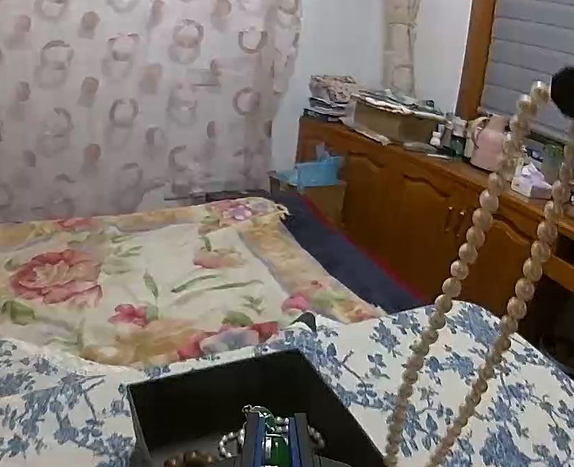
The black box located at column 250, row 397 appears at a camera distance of 12 inches.
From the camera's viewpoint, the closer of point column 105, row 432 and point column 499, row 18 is point column 105, row 432.
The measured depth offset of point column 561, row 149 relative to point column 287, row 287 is 16 inches.
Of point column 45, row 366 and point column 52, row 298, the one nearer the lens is point column 45, row 366.
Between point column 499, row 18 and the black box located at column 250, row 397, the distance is 85 inches.
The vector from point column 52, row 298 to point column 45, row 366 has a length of 12 inches.
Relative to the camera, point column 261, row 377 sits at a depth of 12 inches.
